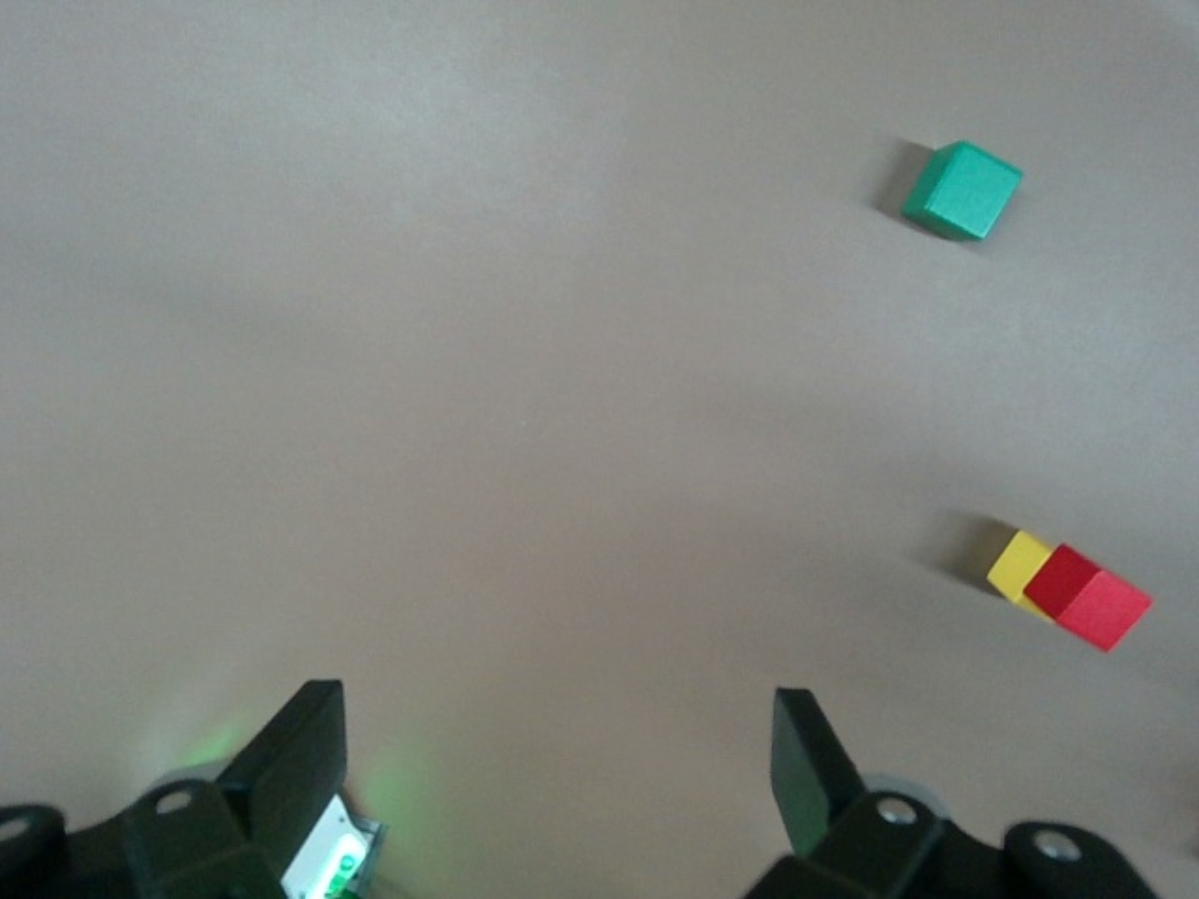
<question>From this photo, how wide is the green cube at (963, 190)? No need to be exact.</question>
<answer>60 millimeters</answer>
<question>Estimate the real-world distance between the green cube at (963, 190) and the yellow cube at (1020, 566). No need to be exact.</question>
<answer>300 millimeters</answer>
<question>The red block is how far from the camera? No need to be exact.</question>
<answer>508 millimeters</answer>
